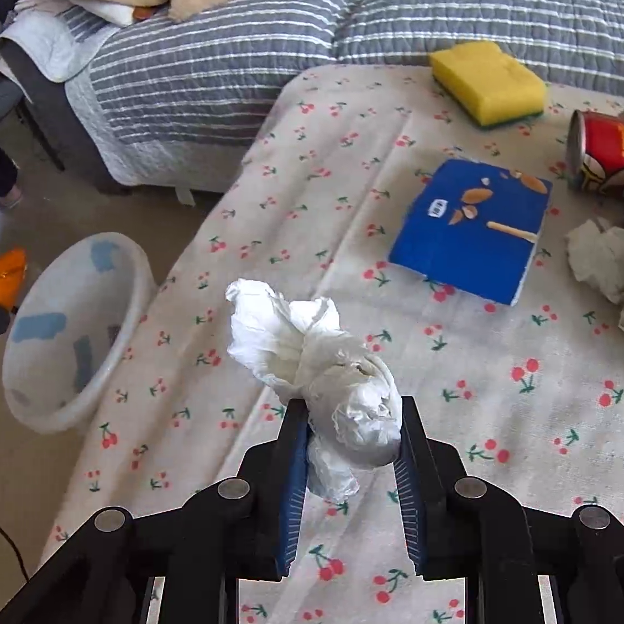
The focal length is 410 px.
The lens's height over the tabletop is 7.2 in.
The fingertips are 2.2 in off the tabletop.
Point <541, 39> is 1.3 in above the tabletop.
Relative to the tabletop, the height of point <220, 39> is 1.4 in.
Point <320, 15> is 1.3 in above the tabletop.
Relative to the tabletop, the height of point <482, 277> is 0.7 in.
